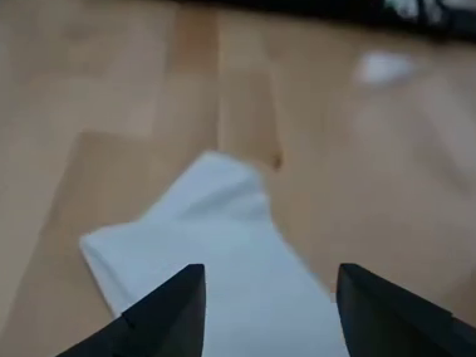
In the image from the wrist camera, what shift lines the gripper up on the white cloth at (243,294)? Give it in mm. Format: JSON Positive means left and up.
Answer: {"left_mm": 6, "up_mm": -53}
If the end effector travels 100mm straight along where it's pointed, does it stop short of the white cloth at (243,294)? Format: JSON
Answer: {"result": false}
